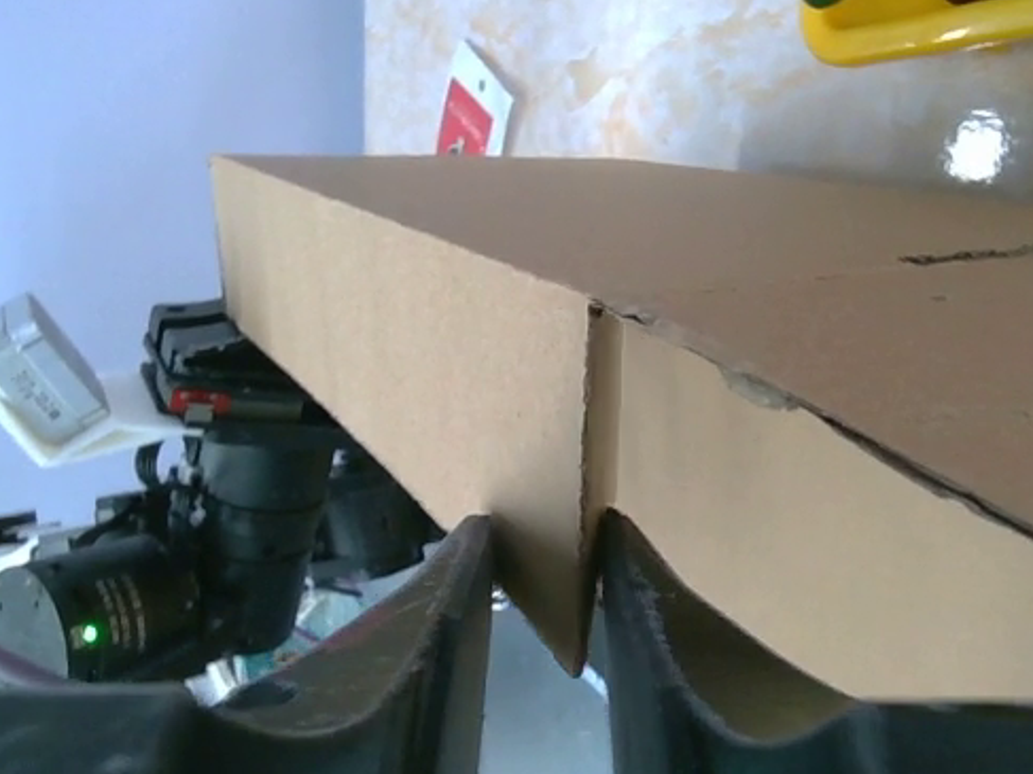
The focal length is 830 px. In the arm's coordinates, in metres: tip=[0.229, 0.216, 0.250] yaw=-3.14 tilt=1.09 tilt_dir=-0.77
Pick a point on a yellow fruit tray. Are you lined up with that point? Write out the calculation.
Yellow fruit tray: pixel (898, 15)
Spot straight below the gripper: (549, 526)
Gap right in the image: about -0.068 m (measured in the arm's xy plane; from this camera angle, the point appears right of the landing spot)
Gap up in the image: about 0.131 m
Image right, in the arm's axes = (cos(yaw), sin(yaw)) = (cos(-3.14), sin(-3.14)) = (-1.000, -0.002)
Image up, in the arm's axes = (-sin(yaw), cos(yaw)) = (0.002, -1.000)
Move = gap right * image right + gap up * image up = -0.068 * (-1.000, -0.002) + 0.131 * (0.002, -1.000) = (0.068, -0.131) m
Target = tip + move = (0.229, 0.216) + (0.068, -0.131) = (0.297, 0.085) m
Length of the move = sqrt(0.068^2 + (-0.131)^2) = 0.148 m
Lined up (within 0.02 m)? 0.148 >= 0.02, so no
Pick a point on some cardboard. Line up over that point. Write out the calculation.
Cardboard: pixel (925, 433)
Spot straight below the gripper: (549, 526)
Gap right in the image: about 0.064 m
Gap up in the image: about 0.028 m
Image right, in the arm's axes = (cos(yaw), sin(yaw)) = (cos(-3.14), sin(-3.14)) = (-1.000, -0.002)
Image up, in the arm's axes = (-sin(yaw), cos(yaw)) = (0.002, -1.000)
Move = gap right * image right + gap up * image up = 0.064 * (-1.000, -0.002) + 0.028 * (0.002, -1.000) = (-0.064, -0.028) m
Target = tip + move = (0.229, 0.216) + (-0.064, -0.028) = (0.165, 0.188) m
Length of the move = sqrt((-0.064)^2 + (-0.028)^2) = 0.070 m
Lined up before the move (within 0.02 m)? 0.070 >= 0.02, so no
